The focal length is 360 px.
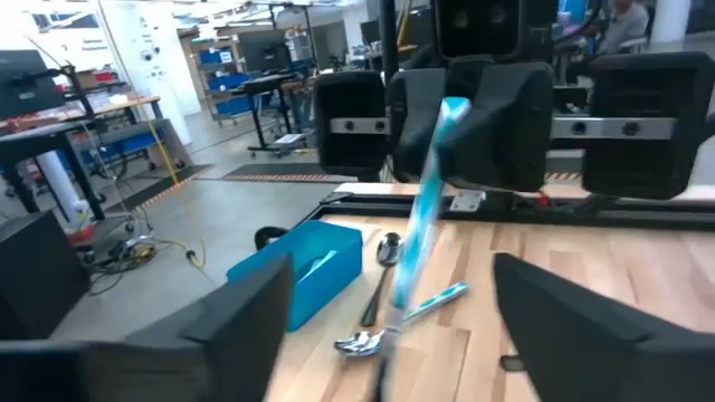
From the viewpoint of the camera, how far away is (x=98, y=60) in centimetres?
437.0

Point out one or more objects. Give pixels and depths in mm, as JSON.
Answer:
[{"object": "light blue handle", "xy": [428, 212], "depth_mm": 124}]

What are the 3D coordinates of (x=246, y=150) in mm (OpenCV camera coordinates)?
(-1583, -751, 5008)

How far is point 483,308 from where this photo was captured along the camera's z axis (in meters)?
0.46

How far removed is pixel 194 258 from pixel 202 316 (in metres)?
2.70

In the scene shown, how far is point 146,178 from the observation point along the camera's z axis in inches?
172.65

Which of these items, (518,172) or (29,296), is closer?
(518,172)

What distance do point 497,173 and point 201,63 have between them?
582.4 centimetres

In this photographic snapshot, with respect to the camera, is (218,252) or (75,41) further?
(75,41)

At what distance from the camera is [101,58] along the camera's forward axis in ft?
14.37

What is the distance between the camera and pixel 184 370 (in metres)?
0.05

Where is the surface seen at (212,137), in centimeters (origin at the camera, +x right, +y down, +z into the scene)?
(-220.4, -99.2, 537.9)

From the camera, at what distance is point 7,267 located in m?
1.77

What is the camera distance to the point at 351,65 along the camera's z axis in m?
5.18

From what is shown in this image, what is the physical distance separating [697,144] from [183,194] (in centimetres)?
411.2

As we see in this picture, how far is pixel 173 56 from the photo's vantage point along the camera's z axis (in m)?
4.91

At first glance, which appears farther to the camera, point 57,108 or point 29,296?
point 57,108

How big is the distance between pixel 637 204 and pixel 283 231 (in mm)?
620
